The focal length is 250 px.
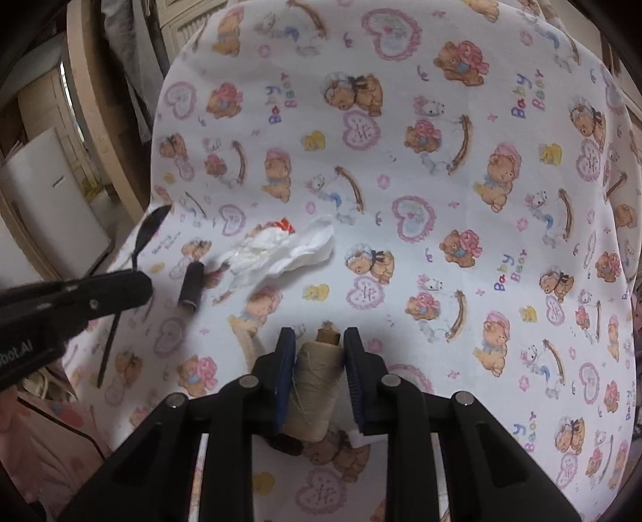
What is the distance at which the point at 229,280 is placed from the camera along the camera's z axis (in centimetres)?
19.0

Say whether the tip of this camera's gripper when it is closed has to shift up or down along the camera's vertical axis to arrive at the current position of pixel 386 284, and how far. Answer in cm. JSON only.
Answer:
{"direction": "up", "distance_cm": 2.7}

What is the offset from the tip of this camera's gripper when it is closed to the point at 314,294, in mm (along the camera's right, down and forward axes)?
(-4, -20, 43)

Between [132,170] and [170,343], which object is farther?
[132,170]

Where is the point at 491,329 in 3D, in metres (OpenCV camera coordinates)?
(0.117, 0.039, 0.135)

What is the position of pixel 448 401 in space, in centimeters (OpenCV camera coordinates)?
(4.5, 4.6, 6.9)

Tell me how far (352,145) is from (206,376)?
0.593 ft

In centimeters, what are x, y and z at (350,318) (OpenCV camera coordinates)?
(2.1, 3.0, 15.7)

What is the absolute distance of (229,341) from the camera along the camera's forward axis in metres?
0.15

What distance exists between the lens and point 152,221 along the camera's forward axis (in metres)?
0.11

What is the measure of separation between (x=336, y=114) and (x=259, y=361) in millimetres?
149

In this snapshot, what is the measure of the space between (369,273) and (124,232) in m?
1.58

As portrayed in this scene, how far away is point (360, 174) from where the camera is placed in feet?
0.54

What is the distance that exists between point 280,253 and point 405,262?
9.2 cm

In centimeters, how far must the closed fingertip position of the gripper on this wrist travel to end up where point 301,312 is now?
3.8

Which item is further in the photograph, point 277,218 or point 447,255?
point 277,218

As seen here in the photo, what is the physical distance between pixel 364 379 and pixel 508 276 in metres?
0.15

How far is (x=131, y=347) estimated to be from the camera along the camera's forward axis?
0.502 feet

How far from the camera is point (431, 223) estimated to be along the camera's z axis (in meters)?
0.16

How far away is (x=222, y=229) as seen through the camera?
0.23 metres

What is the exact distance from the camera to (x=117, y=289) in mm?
90

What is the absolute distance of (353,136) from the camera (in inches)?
5.70

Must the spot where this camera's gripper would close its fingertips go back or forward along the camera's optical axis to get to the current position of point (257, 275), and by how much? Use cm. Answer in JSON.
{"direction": "forward", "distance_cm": 3.3}

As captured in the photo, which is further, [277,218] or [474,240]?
[277,218]

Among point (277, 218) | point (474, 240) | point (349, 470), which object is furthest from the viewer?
point (277, 218)

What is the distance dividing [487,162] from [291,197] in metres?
0.15

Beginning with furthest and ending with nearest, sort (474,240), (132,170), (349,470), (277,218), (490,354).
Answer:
(132,170), (277,218), (474,240), (490,354), (349,470)
